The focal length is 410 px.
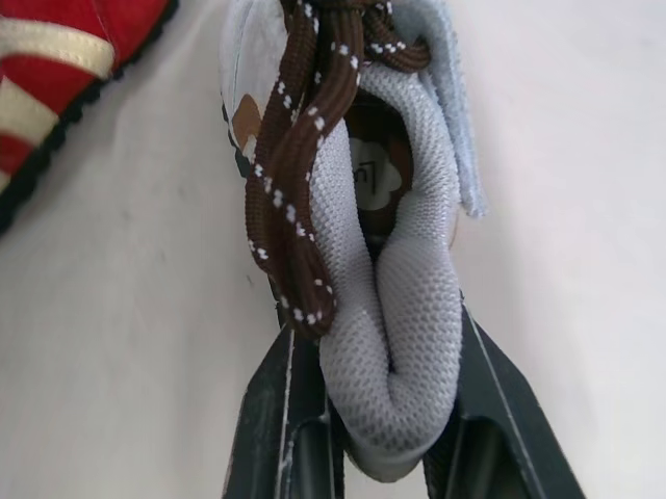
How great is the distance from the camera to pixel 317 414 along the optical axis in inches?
2.28

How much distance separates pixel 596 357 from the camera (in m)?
0.127

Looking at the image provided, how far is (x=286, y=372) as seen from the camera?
6.3 centimetres

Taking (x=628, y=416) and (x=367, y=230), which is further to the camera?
(x=628, y=416)

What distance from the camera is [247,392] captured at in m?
0.062

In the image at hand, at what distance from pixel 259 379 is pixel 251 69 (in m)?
0.071

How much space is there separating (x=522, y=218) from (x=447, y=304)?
91 mm

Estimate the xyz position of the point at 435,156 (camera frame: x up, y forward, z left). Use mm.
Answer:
(17, 72, -18)

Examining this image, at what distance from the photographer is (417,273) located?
2.47 inches

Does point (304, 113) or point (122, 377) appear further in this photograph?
point (122, 377)

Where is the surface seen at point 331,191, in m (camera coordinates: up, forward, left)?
(0.010, 0.067, 0.000)

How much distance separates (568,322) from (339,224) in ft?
0.335

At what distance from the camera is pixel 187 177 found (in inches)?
5.29

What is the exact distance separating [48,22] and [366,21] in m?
0.113

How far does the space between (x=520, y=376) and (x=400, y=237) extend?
0.029 meters

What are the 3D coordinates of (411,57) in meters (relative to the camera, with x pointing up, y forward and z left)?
(0.035, 0.073, -0.014)

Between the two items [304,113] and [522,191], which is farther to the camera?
[522,191]

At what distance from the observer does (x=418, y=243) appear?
0.216 ft

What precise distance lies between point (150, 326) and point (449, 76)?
4.05 inches

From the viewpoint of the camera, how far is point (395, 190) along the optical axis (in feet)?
0.258

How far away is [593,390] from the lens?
0.402 feet
